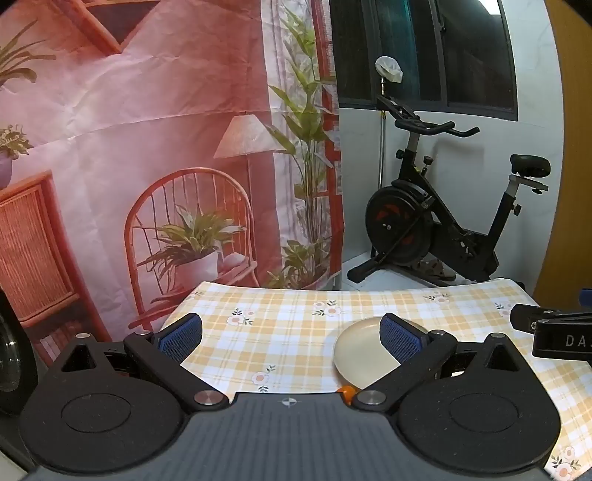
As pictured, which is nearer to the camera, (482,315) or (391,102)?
(482,315)

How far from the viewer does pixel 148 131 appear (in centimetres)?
54.9

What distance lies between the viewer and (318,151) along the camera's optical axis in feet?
3.308

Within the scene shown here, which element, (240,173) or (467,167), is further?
(467,167)

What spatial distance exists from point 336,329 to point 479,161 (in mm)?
1322

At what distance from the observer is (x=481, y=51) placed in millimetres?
980

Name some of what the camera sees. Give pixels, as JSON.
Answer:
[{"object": "small orange fruit", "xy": [347, 391]}]

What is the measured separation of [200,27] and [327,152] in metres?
0.678

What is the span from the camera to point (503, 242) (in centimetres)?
119.8

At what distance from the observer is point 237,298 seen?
2.189 ft

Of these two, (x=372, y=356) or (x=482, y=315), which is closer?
(x=372, y=356)

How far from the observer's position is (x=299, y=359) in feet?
1.560

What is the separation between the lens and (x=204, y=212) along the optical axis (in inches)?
28.91

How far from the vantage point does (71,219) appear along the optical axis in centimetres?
46.5

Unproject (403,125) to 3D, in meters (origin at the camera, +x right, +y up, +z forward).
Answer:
(0.517, 0.566, 1.080)

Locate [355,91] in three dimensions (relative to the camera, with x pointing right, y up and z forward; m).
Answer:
(0.449, 1.073, 1.607)

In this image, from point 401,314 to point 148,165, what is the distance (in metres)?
0.674

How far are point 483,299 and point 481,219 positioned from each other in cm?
99.3
